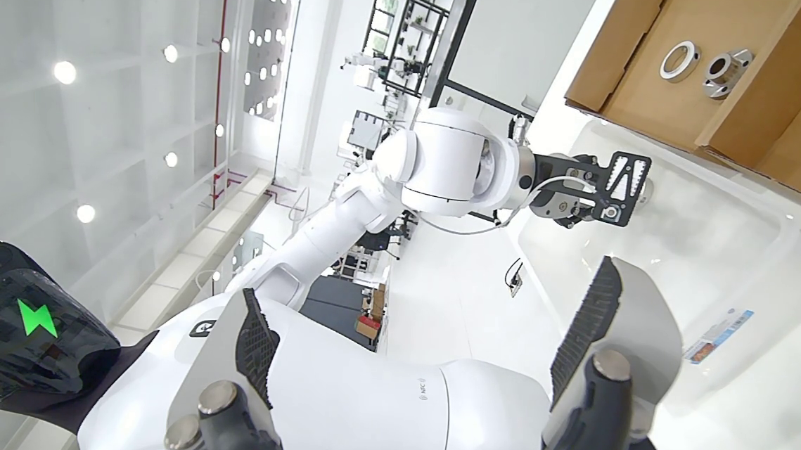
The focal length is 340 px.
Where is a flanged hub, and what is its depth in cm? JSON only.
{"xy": [724, 73], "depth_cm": 33.6}
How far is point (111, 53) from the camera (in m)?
4.07
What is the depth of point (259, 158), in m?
7.00
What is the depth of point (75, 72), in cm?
365.7
